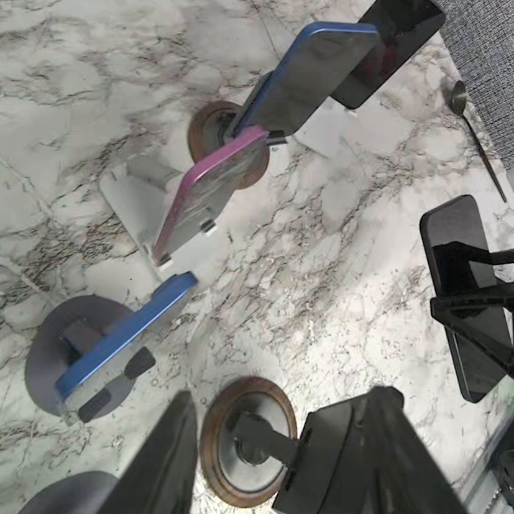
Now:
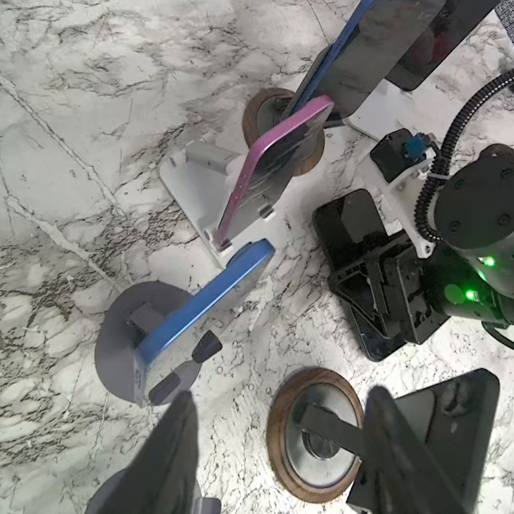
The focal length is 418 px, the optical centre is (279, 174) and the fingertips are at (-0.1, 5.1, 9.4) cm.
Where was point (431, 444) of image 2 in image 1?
[344, 455]
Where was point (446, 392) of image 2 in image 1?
[360, 405]
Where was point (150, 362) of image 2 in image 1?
[84, 378]
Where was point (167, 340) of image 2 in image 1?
[102, 360]
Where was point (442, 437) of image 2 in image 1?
[354, 449]
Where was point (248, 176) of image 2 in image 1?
[183, 199]
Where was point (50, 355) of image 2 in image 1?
out of view
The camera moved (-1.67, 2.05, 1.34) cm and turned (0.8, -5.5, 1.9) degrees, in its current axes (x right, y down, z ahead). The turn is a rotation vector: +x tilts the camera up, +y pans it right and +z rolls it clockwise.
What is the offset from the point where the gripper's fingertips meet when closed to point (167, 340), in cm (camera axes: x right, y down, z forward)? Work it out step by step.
Same point in image 1: (102, 360)
Lens distortion: small, but non-square pixels can throw off triangulation
Estimated depth ~ 15.4 cm
Right of the camera ~ -4.1 cm
Down from the camera ~ 5.7 cm
From the fingertips = (right, down, depth) - fingertips = (-4.1, 5.7, 15.4) - (-0.1, 5.1, 9.4) = (-4.0, 0.6, 6.0) cm
Between the fingers? no
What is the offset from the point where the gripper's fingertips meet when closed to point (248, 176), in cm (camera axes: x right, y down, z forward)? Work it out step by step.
Same point in image 1: (183, 199)
Lens distortion: small
With the camera's turn undone = (183, 199) rotated by (-0.8, 5.5, -1.9) degrees = (225, 207)
Disparity in y = 207 - 176 = 31 px
Pixels from centre = 207 - 174 = 33 px
Depth = (focal length * move down - pixels from centre * move ahead) / disparity = (418 * 2.05 - 33 * 1.34) / 31 = (856.9 - 44.22) / 31 = 812.68 / 31 = 26.2 cm
Right of the camera = (x - centre x) * depth / focal length = (248 - 279) * 26.2 / 418 = -1.9 cm
Down from the camera = (y - centre y) * depth / focal length = (176 - 174) * 26.2 / 418 = 0.1 cm
From the fingertips = (right, down, depth) - fingertips = (-1.9, 0.1, 26.2) - (-0.1, 5.1, 9.4) = (-1.8, -5.0, 16.8) cm
Between the fingers? no
